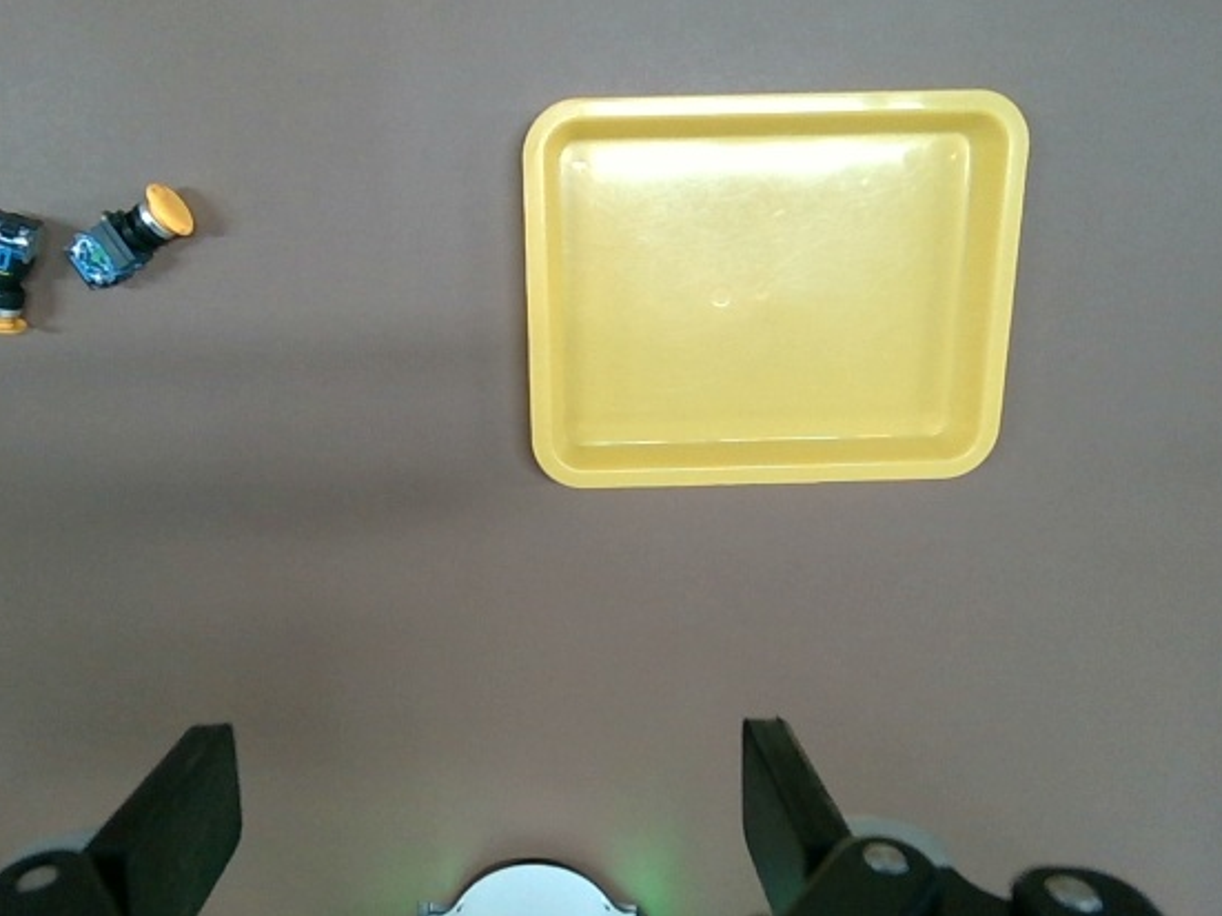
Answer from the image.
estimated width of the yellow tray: 13.1in
